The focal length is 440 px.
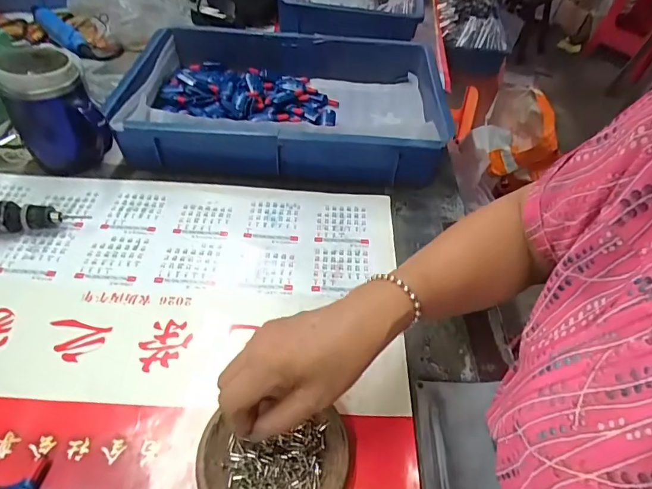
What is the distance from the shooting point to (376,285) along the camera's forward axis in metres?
0.339

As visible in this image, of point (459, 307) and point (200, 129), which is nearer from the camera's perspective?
point (459, 307)

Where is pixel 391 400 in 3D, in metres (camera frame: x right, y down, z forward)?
(0.057, 0.135, 0.377)

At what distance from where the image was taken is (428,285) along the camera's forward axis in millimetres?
346

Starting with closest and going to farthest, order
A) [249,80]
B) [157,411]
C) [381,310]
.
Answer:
[381,310] → [157,411] → [249,80]

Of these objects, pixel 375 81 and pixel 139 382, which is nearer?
pixel 139 382

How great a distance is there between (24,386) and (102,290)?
0.350 ft

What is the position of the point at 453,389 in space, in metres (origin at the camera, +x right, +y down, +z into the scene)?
(0.111, 0.127, 0.379)

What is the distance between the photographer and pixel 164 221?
1.670 ft

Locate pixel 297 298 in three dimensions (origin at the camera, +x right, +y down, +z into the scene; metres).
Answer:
(-0.030, 0.055, 0.446)

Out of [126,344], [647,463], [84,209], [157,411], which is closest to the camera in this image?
[647,463]

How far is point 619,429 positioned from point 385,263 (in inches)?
11.09

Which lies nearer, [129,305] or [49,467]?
[49,467]

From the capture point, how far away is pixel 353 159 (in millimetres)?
536

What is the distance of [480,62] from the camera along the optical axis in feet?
3.941

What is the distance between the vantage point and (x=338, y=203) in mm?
543

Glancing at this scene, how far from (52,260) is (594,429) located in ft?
1.616

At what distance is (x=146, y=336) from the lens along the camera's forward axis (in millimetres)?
408

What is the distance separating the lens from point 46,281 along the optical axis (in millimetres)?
441

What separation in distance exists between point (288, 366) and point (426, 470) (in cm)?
15.3

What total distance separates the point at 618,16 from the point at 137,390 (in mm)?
2585

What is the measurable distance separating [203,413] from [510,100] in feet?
3.885

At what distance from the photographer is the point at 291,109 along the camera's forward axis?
64.3 centimetres
